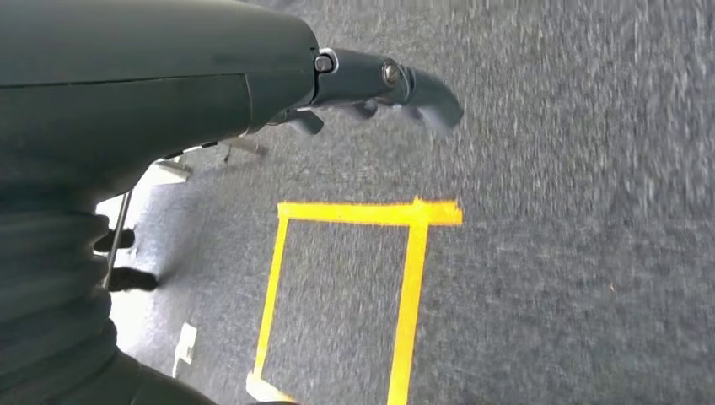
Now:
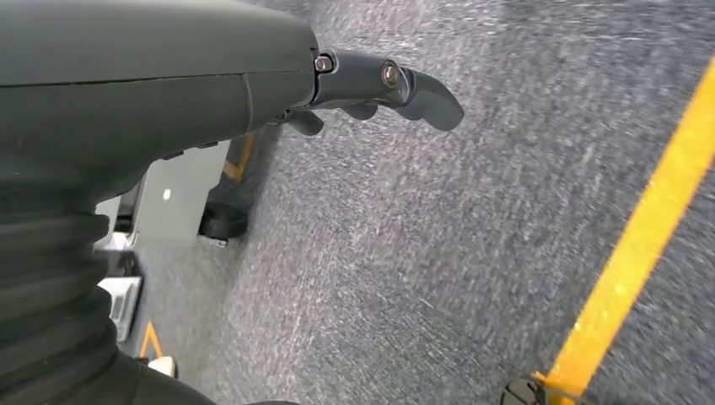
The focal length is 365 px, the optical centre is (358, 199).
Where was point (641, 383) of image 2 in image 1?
out of view
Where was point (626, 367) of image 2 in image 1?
out of view
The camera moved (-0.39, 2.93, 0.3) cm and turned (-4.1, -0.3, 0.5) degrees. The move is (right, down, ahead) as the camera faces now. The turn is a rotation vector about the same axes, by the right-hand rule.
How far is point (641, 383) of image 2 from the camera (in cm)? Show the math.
Match in image 1: out of view, so can't triangulate
Estimated depth ≈ 33.0 cm
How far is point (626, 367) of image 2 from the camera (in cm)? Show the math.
Match in image 1: out of view, so can't triangulate
Estimated depth ≈ 33.7 cm
